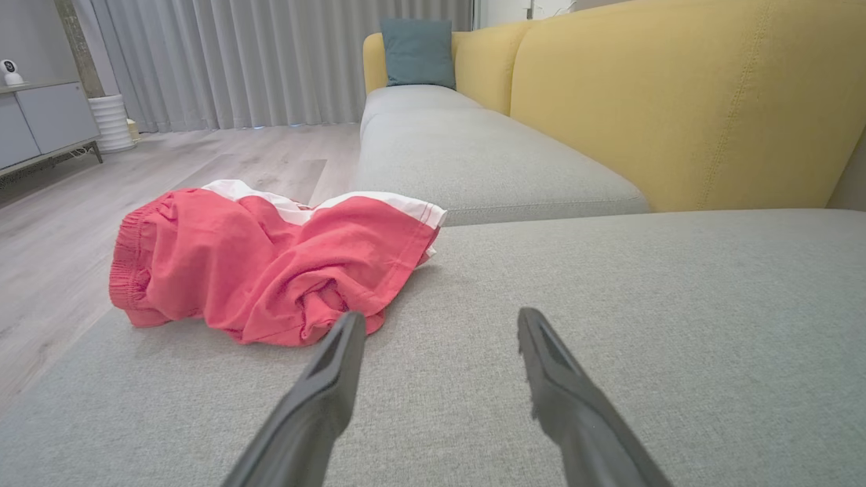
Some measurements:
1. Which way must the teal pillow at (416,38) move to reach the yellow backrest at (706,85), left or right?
Right.
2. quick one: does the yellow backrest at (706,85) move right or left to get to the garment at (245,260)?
Left.
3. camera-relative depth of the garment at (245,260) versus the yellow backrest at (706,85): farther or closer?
Closer.
